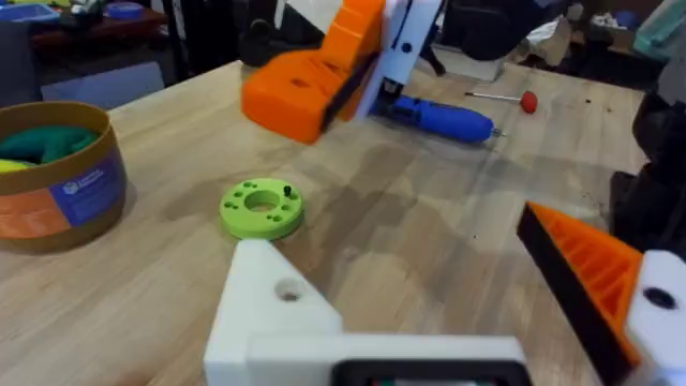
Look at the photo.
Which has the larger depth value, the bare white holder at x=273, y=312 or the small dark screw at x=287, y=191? small dark screw
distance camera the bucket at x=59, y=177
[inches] 13.0
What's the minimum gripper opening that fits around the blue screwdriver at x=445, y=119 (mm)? 45
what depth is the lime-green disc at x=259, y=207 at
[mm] 440
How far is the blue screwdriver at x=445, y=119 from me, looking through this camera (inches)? 22.4
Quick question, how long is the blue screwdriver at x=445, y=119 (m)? 0.158
